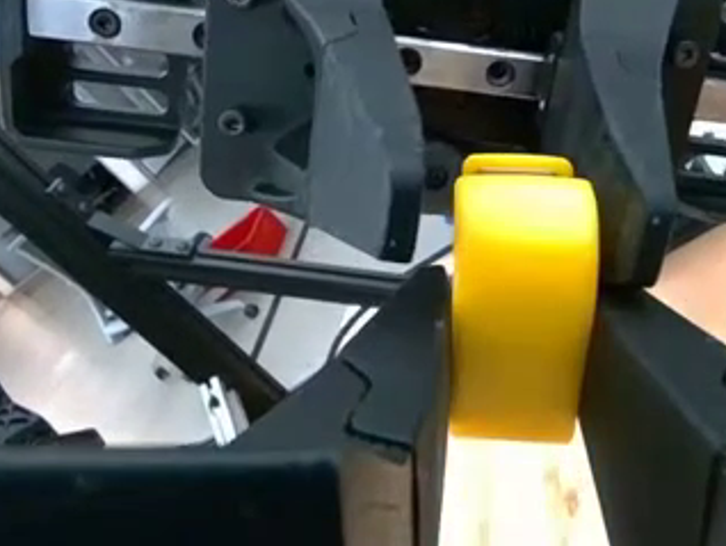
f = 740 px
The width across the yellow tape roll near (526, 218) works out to 0.7in.
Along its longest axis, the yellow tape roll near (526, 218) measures 1.5in.
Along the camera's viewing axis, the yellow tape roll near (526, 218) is 3.5in out.
